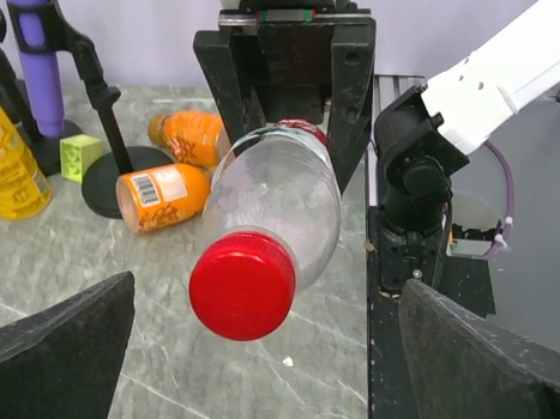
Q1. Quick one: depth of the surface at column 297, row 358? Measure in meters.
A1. Approx. 0.427 m

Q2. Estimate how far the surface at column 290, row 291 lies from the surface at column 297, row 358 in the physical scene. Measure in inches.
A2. Approx. 12.2 in

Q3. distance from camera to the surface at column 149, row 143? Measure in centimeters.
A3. Approx. 63.5 cm

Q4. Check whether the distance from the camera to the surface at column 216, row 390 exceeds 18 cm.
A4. Yep

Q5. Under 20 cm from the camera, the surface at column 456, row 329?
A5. Yep

